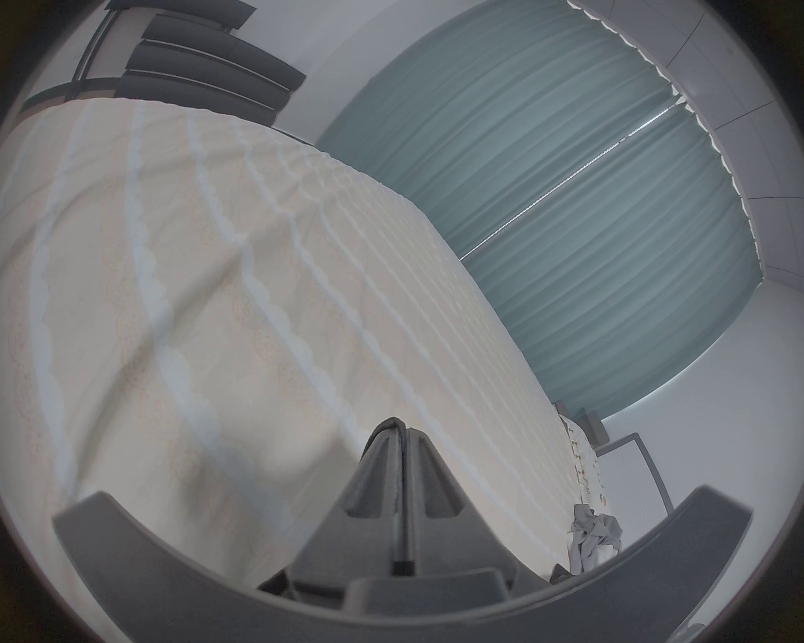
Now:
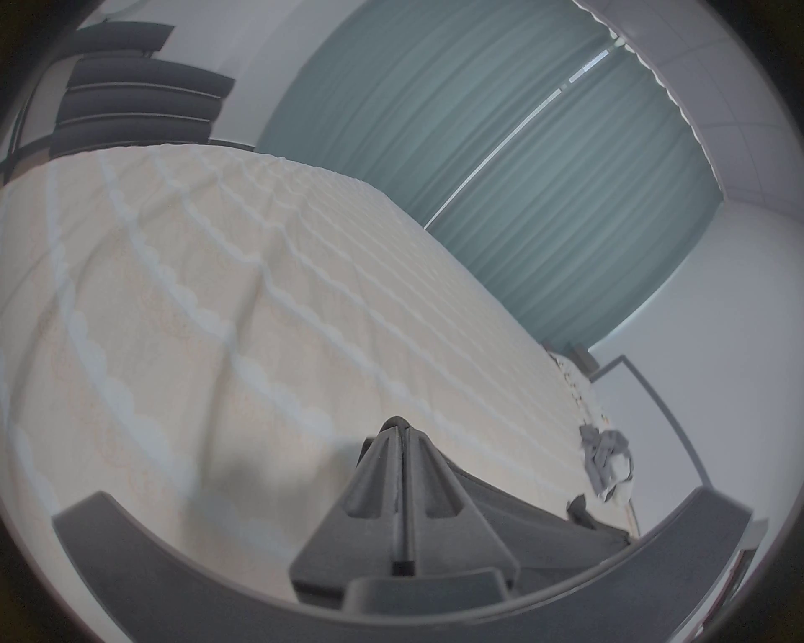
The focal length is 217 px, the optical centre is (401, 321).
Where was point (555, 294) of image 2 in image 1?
[580, 354]
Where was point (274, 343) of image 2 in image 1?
[217, 343]
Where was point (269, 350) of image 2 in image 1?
[207, 351]
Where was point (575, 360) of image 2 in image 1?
[586, 428]
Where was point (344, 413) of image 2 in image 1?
[275, 460]
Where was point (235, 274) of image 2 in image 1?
[209, 251]
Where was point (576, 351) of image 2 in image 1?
[589, 419]
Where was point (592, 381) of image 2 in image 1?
[598, 454]
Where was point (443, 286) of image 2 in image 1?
[464, 323]
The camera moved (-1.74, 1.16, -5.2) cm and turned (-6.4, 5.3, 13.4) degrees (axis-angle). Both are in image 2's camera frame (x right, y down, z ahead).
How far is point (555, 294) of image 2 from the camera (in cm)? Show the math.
In image 1: (580, 354)
Lens distortion: too large to triangulate
Depth: about 144.5 cm
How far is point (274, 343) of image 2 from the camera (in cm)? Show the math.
In image 1: (217, 343)
Lens distortion: too large to triangulate
Depth: about 14.8 cm
